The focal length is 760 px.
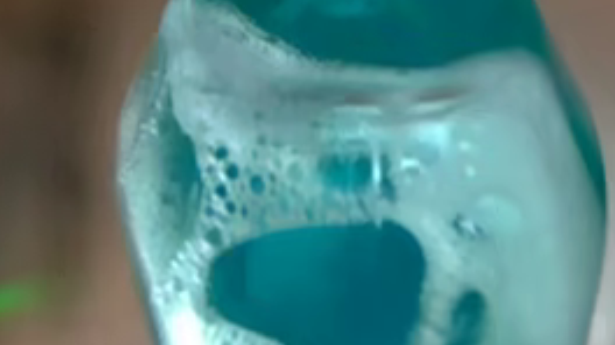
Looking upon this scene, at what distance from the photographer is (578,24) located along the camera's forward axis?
183 mm

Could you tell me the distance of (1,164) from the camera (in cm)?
39.0

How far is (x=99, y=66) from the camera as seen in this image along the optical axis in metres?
0.328

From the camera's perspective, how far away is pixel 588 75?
0.182m

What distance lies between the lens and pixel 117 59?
0.318 metres

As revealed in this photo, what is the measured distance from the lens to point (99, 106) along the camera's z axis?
1.078 feet
